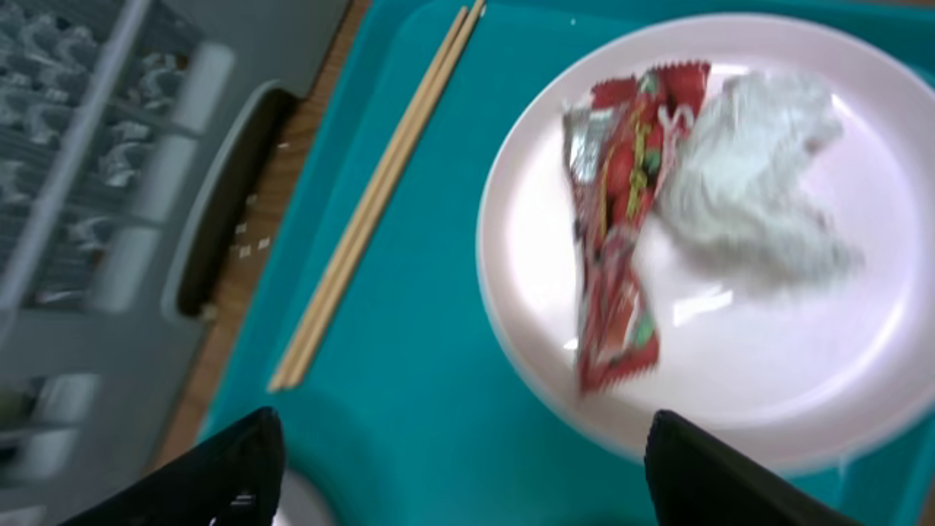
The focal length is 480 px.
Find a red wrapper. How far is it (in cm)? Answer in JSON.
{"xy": [621, 219], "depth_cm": 19.1}
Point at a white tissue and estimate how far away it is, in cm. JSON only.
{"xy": [760, 176], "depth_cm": 19.4}
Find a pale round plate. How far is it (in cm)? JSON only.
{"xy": [818, 366], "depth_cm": 17.8}
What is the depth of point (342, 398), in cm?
25.8
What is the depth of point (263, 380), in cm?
27.6
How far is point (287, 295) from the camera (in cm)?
27.7
